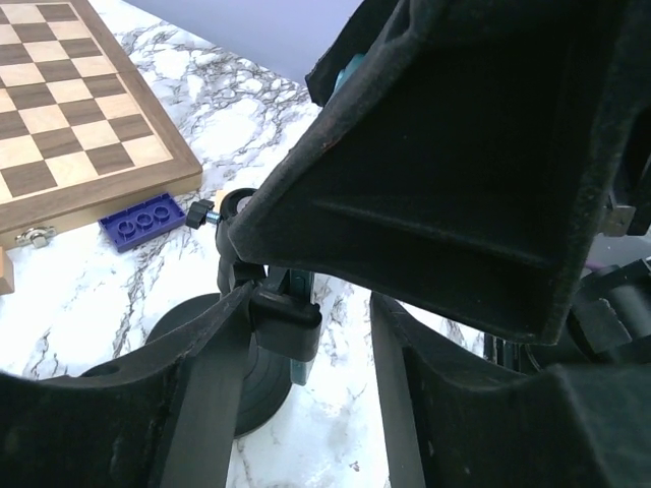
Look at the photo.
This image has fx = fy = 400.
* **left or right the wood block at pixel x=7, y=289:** Left
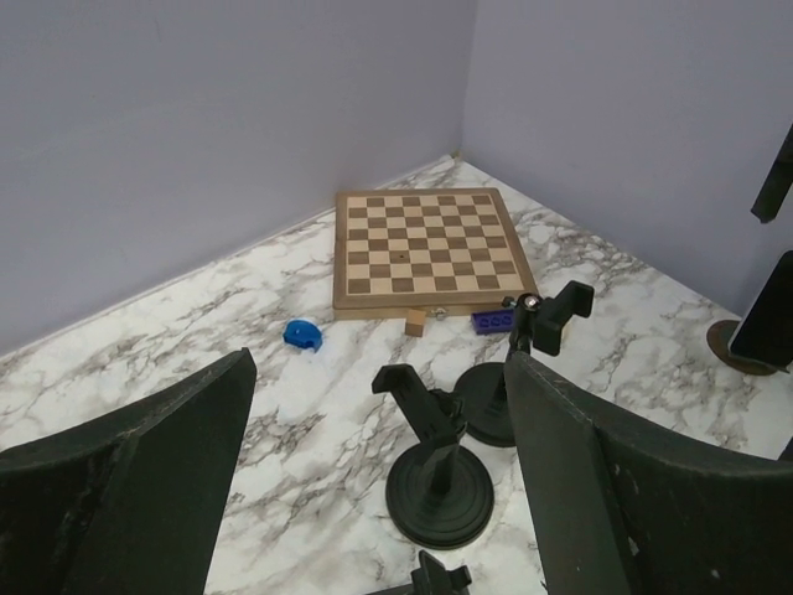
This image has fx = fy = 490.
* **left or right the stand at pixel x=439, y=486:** Right
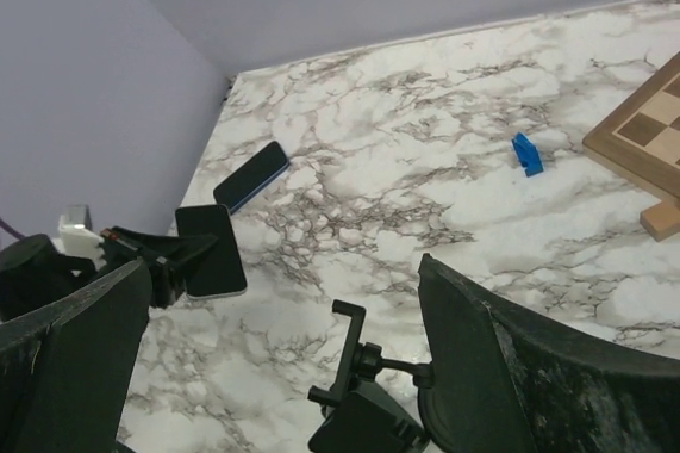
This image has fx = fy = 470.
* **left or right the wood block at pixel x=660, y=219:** Right
